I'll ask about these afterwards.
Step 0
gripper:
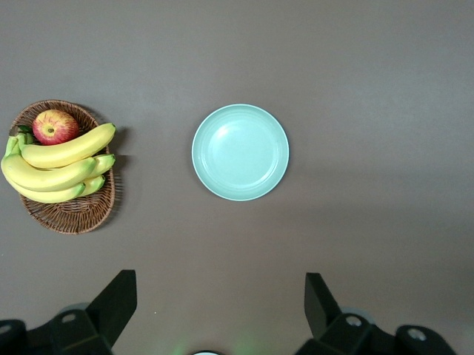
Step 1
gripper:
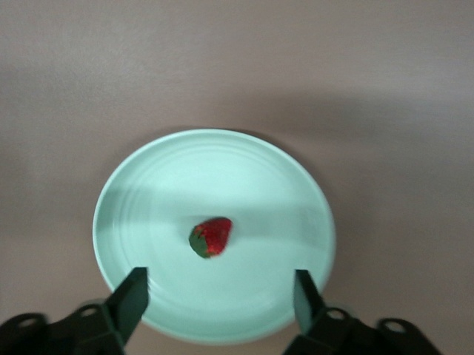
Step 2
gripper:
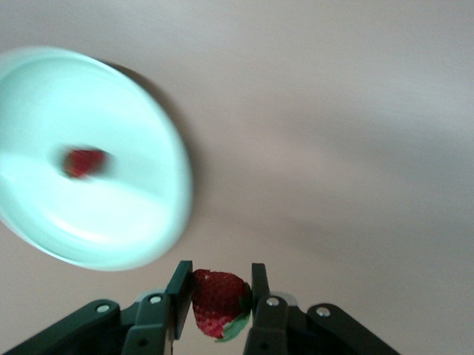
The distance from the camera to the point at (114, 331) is 105 millimeters.
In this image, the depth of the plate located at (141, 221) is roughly 270 millimeters.
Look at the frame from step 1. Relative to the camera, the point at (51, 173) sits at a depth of 242 millimeters.
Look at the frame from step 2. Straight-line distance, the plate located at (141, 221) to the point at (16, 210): 121 millimeters.
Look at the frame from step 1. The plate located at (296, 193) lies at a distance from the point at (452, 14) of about 171 millimeters.
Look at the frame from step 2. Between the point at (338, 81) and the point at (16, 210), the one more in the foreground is the point at (338, 81).
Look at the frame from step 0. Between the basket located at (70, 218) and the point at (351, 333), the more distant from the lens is the basket located at (70, 218).
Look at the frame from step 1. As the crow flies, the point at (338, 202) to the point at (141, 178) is 168 millimeters.
